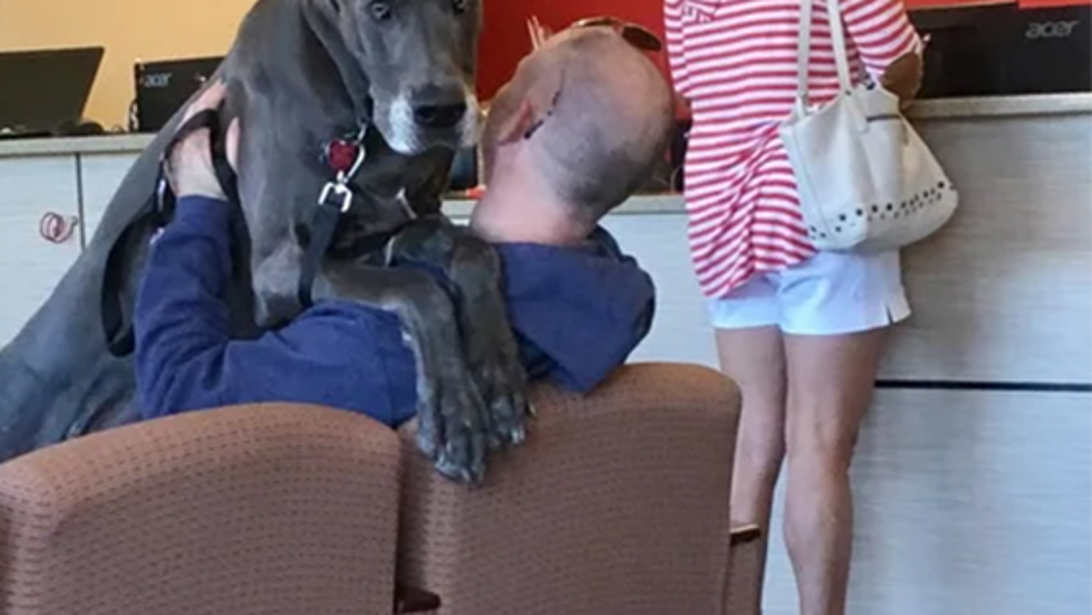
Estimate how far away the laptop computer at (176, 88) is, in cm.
535.5
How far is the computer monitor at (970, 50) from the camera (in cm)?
428.5
